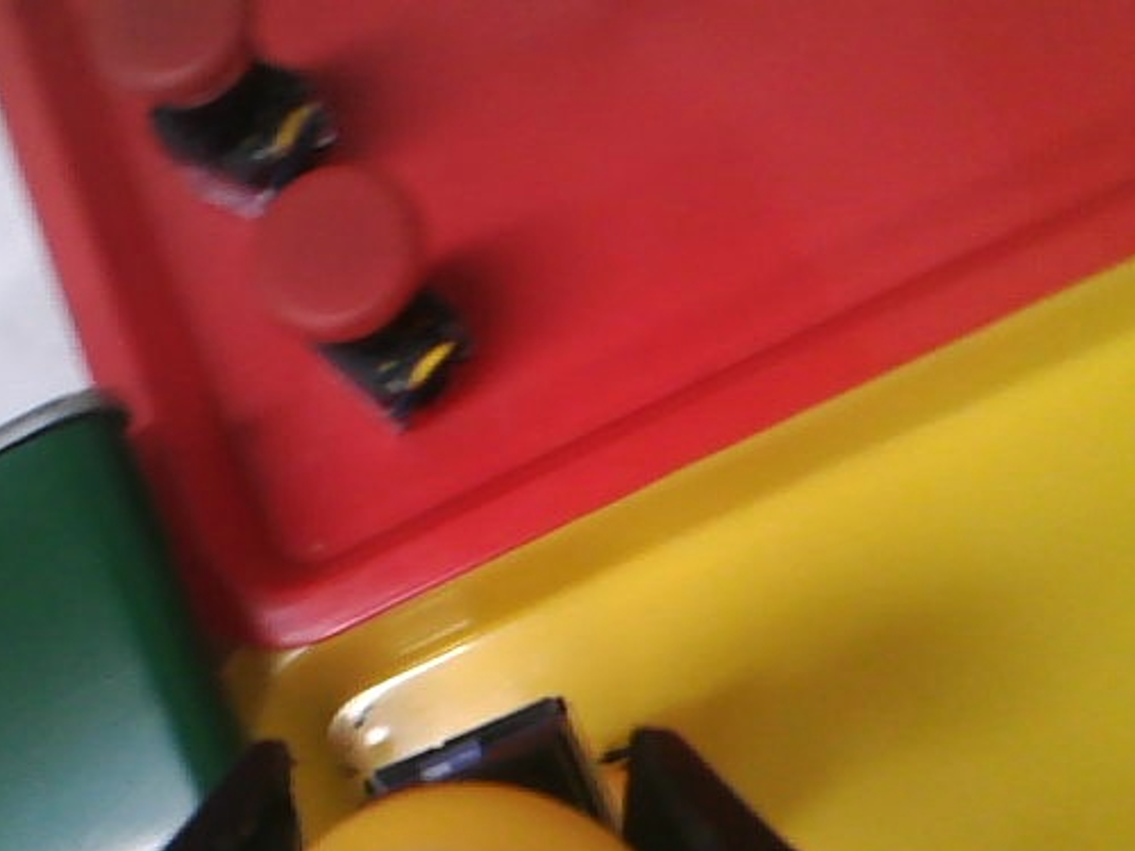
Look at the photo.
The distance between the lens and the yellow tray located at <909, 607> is 11.2 inches.
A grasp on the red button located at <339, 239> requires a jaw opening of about 1.4 inches.
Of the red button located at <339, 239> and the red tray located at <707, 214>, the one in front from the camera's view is the red button.
